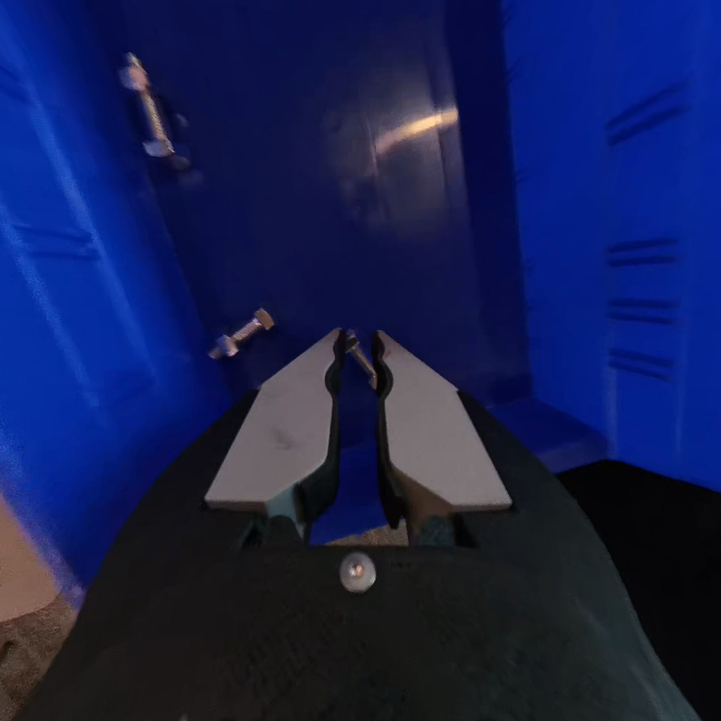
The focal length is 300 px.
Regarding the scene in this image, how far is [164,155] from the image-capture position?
0.429 ft

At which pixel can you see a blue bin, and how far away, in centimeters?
[624,195], 11.8 centimeters

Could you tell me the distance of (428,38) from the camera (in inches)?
5.71

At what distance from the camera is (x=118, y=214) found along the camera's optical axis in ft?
0.40

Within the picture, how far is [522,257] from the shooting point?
0.577ft

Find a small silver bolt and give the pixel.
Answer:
(362, 359)

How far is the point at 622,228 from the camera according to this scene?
0.12 metres

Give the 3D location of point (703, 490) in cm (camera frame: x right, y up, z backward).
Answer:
(34.2, -12.9, -30.2)

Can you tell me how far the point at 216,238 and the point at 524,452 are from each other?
162 millimetres

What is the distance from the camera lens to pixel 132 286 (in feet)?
0.39

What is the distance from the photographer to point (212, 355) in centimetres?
15.6

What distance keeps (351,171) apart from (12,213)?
5.07 inches

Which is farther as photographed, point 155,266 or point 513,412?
point 513,412

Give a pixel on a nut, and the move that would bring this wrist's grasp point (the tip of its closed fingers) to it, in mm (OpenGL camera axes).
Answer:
[228, 345], offset (-66, -7, 0)

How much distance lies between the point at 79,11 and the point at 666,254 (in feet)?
0.81

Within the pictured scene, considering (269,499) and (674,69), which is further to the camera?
(674,69)

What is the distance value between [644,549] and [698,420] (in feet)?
0.93

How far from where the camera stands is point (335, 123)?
0.15m

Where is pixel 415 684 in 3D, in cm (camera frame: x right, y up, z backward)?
(0.7, -4.2, -3.9)
